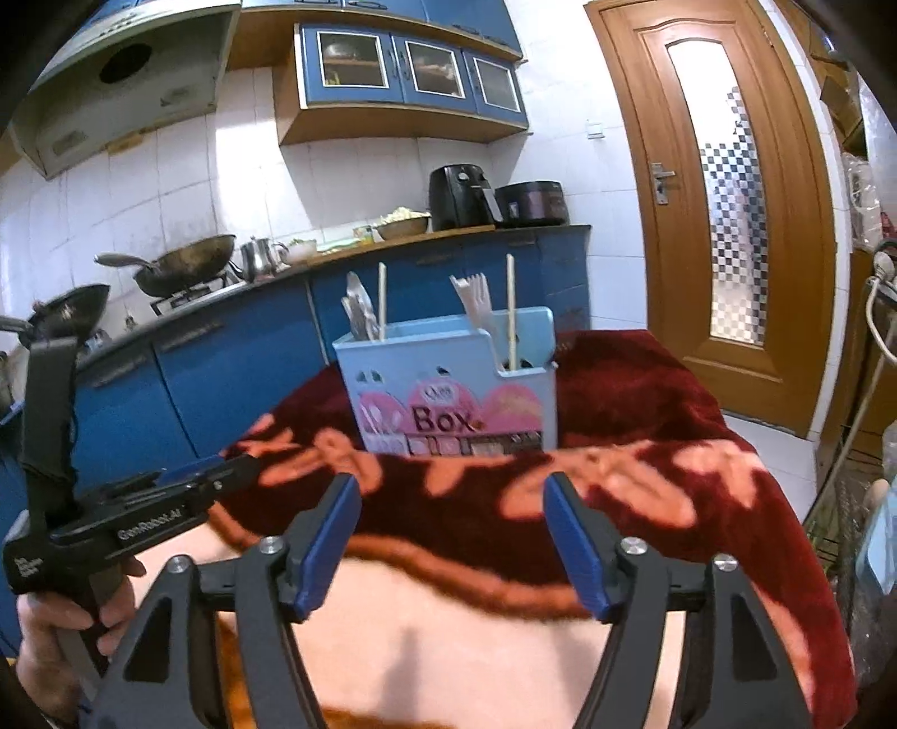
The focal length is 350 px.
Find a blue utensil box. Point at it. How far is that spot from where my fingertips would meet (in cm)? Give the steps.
Where the fingertips would meet: pixel (452, 484), depth ~ 12.9 cm
Blue utensil box: pixel (428, 391), depth ~ 28.1 cm
Ahead = object depth - fingertip depth = 28.1 - 12.9 = 15.2 cm
Right of the fingertips ~ -1.9 cm
Down from the fingertips ~ -3.5 cm
Distance = sqrt(ahead**2 + right**2 + down**2) = sqrt(15.2**2 + (-1.9)**2 + (-3.5)**2) = 15.7 cm
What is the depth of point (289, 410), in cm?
45.2
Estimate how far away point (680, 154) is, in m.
0.867
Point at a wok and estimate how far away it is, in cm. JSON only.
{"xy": [194, 264], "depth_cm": 62.8}
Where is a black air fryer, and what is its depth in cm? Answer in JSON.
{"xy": [462, 198], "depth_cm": 113.1}
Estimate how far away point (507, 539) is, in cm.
20.1
